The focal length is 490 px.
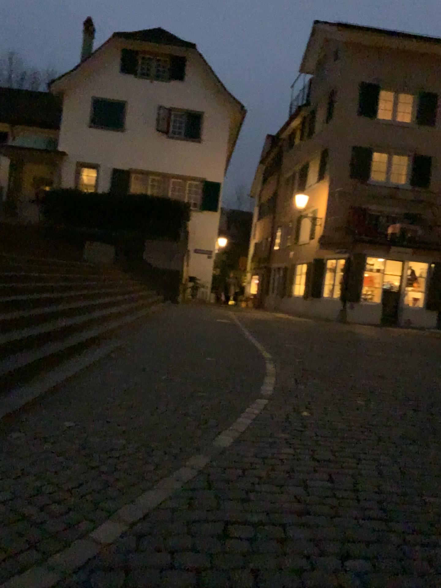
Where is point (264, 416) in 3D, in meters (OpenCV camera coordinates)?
(0.42, 1.22, 4.67)

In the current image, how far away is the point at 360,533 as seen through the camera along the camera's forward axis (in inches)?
103

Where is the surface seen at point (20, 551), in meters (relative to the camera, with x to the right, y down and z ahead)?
(-0.89, 1.17, 2.18)

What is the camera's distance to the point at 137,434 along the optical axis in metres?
3.77

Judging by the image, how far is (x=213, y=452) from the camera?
11.9 feet

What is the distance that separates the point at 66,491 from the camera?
274cm

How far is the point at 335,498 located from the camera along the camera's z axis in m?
3.00

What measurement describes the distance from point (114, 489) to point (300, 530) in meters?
1.08

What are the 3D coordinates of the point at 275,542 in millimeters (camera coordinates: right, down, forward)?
(281, 1277, 2461)

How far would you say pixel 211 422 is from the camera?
4.32 metres

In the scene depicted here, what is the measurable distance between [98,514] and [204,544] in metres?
0.59

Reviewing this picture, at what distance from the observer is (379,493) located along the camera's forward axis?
3127mm

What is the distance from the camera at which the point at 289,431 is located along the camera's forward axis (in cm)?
424

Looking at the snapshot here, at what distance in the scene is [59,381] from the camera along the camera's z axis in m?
4.78
